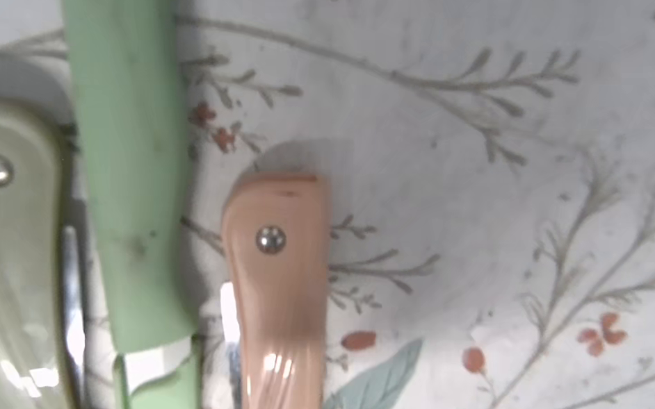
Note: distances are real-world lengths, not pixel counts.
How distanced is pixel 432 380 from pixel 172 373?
65mm

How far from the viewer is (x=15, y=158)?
0.079m

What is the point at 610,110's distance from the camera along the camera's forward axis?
4.02 inches

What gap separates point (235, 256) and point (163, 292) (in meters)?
0.016

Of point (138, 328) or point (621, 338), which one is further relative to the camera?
point (621, 338)

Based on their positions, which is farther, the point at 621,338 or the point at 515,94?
the point at 621,338

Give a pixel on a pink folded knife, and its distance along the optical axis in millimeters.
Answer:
[277,353], 98 millimeters

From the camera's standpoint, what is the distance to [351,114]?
0.094m

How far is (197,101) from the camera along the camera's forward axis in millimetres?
89

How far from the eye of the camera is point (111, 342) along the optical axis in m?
0.094

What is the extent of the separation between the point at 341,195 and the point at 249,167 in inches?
0.77

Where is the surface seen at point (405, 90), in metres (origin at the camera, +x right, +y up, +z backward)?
(0.014, 0.020, -0.094)

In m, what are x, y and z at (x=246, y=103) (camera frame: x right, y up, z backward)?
(-0.016, 0.017, -0.091)

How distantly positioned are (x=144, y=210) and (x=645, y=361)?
0.426ft

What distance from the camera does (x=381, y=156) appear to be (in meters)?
0.098

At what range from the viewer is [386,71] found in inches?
3.65

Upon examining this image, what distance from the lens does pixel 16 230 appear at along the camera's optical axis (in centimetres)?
8.3
